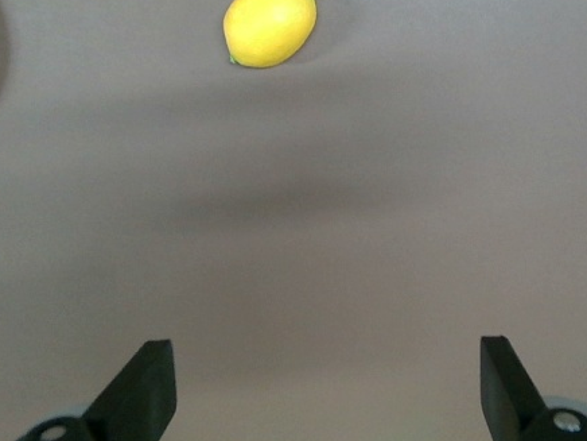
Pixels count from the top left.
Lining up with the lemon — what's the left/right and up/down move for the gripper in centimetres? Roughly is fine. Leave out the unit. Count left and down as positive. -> 6, -14
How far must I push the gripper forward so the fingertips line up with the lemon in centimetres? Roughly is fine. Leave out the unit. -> 25
